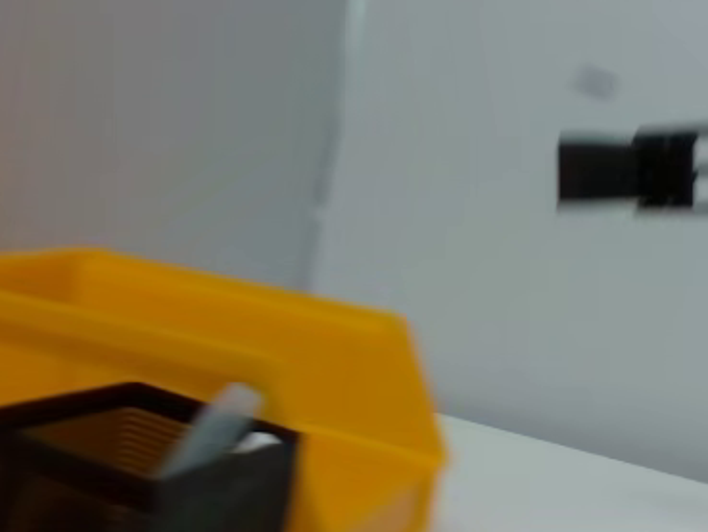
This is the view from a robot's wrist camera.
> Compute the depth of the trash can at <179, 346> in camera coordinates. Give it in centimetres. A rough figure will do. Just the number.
43
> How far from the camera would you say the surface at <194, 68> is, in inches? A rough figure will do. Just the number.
29
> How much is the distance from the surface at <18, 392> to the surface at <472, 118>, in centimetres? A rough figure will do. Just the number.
50
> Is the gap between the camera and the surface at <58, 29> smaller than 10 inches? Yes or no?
No.
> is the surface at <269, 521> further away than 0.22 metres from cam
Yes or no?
Yes.
